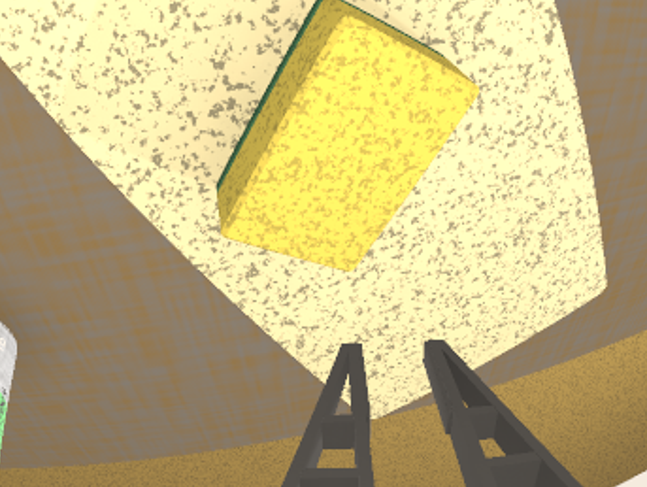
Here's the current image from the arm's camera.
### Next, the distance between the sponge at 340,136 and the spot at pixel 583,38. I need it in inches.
5.3 in

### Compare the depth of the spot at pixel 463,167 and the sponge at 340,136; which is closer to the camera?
The sponge at 340,136

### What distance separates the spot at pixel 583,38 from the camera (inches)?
8.5 in

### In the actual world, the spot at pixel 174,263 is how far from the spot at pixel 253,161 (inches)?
3.4 in

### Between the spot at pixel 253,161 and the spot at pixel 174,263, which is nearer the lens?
The spot at pixel 253,161

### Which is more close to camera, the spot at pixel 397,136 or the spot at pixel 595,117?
The spot at pixel 397,136

